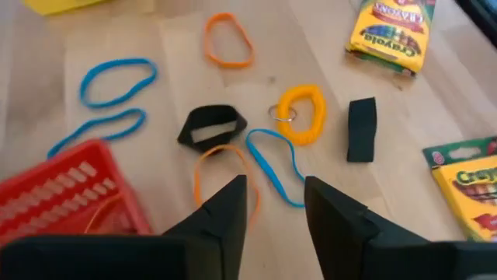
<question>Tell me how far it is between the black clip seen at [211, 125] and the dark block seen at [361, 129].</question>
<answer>I get 12.2 cm.</answer>
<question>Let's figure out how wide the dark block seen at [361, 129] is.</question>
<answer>2.1 cm, roughly.</answer>
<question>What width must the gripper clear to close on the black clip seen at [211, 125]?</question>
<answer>Just about 3.3 cm.</answer>
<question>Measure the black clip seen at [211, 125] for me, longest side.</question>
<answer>It comes to about 5.3 cm.</answer>
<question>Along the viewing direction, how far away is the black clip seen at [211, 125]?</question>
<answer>21.1 cm from the camera.</answer>
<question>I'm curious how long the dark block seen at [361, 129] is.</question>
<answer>Maybe 5.4 cm.</answer>
